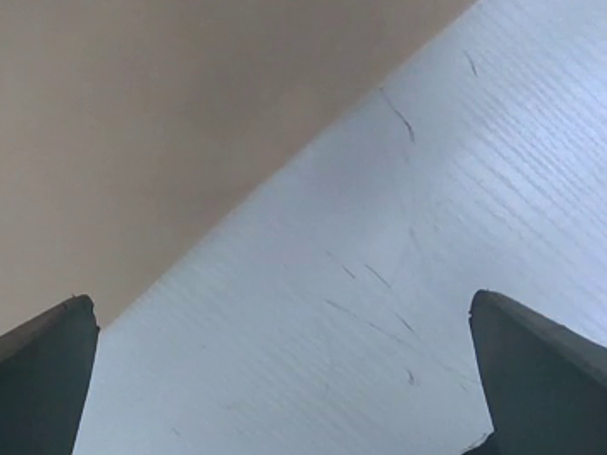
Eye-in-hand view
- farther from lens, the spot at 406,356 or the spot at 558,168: spot at 406,356
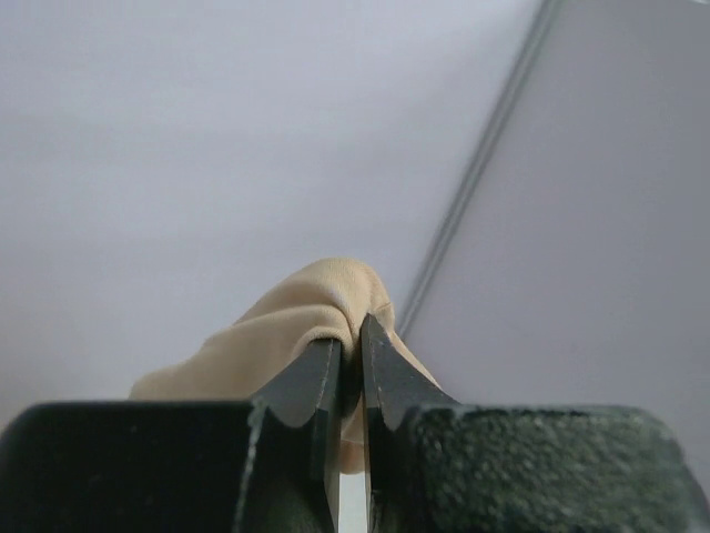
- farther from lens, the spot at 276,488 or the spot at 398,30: spot at 398,30
